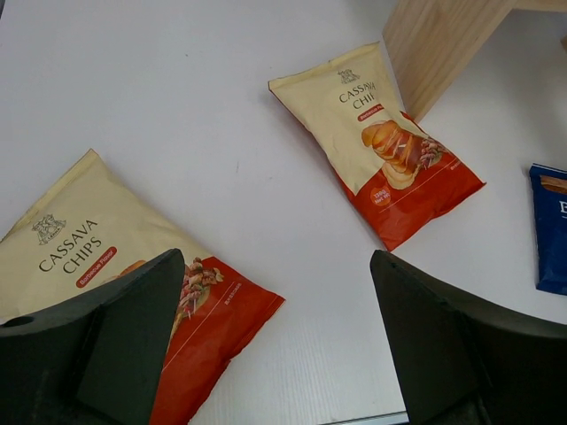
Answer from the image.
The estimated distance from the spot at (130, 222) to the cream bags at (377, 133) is 32.6 cm.
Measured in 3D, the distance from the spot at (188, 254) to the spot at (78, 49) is 37.4 cm.
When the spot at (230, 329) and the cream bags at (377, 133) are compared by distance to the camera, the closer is the spot at (230, 329).
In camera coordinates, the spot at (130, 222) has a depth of 36.5 cm.
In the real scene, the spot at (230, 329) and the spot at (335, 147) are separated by 25.7 cm, point to point.
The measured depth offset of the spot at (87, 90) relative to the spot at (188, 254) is 10.6 cm.
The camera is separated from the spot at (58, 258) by 33.7 cm.
